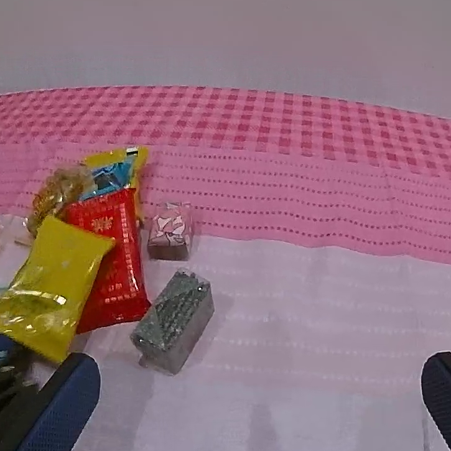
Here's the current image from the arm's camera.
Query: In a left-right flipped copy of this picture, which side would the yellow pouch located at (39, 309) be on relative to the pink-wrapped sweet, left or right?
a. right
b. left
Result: a. right
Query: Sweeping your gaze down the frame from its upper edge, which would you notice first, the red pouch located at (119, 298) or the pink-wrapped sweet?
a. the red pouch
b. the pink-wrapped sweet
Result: b. the pink-wrapped sweet
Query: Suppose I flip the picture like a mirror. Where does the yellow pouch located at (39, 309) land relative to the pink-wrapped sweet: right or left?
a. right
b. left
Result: a. right
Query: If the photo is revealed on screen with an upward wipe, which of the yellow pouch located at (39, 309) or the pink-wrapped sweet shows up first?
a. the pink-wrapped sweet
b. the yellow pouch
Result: b. the yellow pouch
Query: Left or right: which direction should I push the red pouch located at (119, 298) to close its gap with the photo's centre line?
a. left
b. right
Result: b. right
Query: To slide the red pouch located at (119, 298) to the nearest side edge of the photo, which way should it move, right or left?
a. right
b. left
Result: b. left
